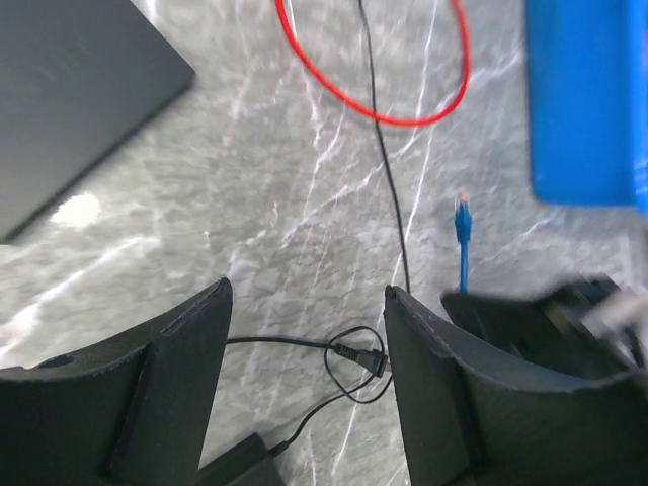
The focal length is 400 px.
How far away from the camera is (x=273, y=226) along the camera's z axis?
0.315 m

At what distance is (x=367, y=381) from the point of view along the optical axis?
0.352 m

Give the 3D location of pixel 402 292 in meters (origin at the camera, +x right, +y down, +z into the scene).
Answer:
(0.027, 0.016, 0.136)

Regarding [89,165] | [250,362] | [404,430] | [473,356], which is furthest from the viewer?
[250,362]

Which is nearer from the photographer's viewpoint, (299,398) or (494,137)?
(299,398)

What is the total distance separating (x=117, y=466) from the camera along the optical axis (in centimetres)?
7.3

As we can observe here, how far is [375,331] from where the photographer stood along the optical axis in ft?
1.170

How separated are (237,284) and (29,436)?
9.82 inches

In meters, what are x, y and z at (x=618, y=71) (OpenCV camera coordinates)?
(0.262, -0.154, 0.348)

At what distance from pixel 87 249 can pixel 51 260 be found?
21 millimetres

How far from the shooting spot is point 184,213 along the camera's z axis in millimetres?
285

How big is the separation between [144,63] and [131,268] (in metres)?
0.135

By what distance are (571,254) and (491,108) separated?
0.696ft

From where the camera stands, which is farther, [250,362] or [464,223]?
[464,223]

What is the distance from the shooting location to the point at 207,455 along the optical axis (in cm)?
29.1

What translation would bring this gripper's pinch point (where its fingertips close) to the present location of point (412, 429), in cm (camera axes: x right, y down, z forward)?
(3.0, 3.2, -4.3)

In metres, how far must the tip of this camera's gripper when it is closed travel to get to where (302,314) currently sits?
0.181

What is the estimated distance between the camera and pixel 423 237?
1.253ft

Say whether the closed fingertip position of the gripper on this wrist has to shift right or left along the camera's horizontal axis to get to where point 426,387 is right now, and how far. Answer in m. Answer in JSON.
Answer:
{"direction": "right", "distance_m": 0.030}

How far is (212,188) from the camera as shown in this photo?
0.293m

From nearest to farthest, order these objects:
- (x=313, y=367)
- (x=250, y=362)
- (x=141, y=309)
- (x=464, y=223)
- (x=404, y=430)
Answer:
(x=404, y=430)
(x=141, y=309)
(x=250, y=362)
(x=313, y=367)
(x=464, y=223)

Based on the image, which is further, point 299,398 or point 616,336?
point 299,398

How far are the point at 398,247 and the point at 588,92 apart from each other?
0.779ft

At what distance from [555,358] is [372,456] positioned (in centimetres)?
20.1

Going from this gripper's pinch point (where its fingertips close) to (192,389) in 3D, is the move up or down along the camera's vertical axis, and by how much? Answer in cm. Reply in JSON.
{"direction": "down", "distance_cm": 2.2}

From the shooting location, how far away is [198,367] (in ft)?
0.372

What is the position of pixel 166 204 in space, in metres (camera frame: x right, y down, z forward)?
(-0.110, -0.029, 0.279)
